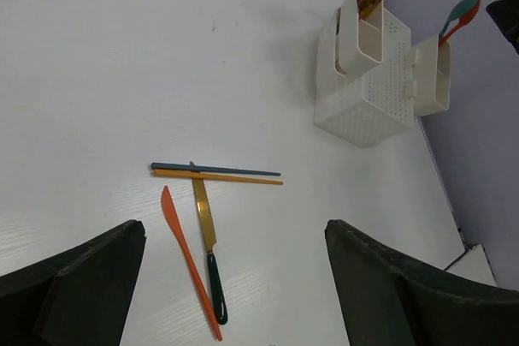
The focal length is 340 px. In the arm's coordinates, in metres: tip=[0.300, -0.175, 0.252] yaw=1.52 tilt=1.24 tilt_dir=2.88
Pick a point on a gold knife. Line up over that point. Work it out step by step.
Gold knife: at (200, 194)
Where the gripper would land: (122, 263)
Error right in the image ~ 0.083 m
Error up in the image ~ 0.086 m
Image right, in the arm's axes = (cos(yaw), sin(yaw)) = (cos(1.52), sin(1.52)) = (0.051, 0.999)
Image up, in the arm's axes = (-sin(yaw), cos(yaw)) = (-0.999, 0.051)
Move = error right * image right + error up * image up = 0.083 * (0.051, 0.999) + 0.086 * (-0.999, 0.051) = (-0.082, 0.087) m
Target = tip + move = (0.300, -0.175) + (-0.082, 0.087) = (0.218, -0.088) m
Distance to move = sqrt((-0.082)**2 + 0.087**2) = 0.120 m
Lined up before the move (within 0.02 m)? 0.120 >= 0.02, so no
